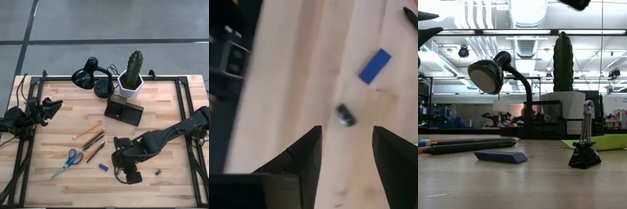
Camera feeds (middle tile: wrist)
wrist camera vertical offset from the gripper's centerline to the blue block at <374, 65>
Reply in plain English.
You need 1.2 centimeters up.
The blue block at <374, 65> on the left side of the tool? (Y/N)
N
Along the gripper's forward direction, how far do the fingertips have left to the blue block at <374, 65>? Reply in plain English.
17.1 centimeters along the approach axis.
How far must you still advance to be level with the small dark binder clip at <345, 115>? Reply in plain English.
Approximately 14.8 centimeters.
